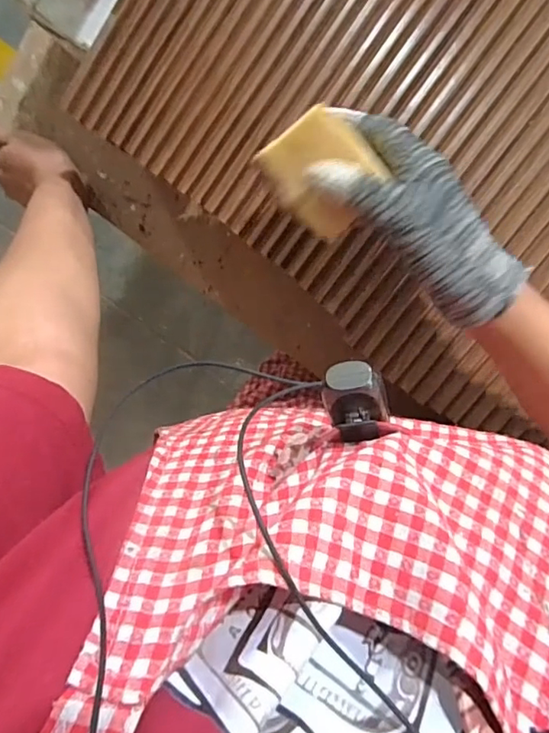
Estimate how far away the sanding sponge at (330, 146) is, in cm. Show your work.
Edges: (270, 141), (346, 233)
Actual span ≈ 7.1 cm
Span in the image = √((346 − 270)² + (233 − 141)²) = 119 px
Focal length ≈ 520 px
Depth = focal length × actual span / span in the image = 520 × 7.1 / 119 = 31.0 cm
